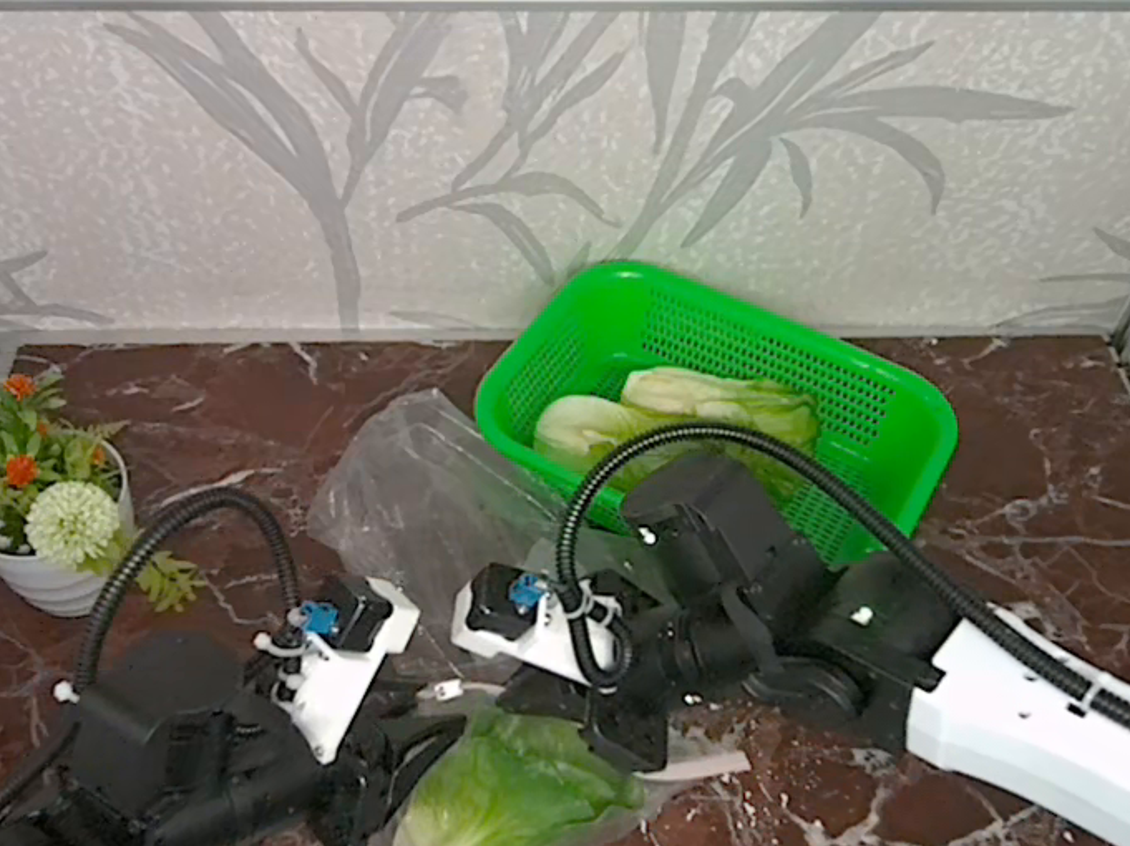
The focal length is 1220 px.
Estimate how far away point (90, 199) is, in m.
1.141
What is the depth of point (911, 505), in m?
0.984
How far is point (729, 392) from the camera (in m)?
1.077
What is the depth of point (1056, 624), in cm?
102.4
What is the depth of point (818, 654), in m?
0.546
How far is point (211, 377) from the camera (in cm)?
120.4
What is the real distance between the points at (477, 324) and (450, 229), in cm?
12.0
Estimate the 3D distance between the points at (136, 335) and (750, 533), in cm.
84.2
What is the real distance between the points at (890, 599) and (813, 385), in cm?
59.1
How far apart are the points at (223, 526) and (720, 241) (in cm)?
54.5
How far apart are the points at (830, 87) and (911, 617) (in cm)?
65.4
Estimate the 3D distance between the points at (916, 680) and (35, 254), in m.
0.962
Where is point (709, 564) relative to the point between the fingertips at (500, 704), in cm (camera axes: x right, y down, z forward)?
10.2, -9.8, -14.4
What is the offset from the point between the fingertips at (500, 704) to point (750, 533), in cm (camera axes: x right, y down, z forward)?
12.0, -11.4, -15.5
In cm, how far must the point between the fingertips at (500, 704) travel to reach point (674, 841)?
25.1
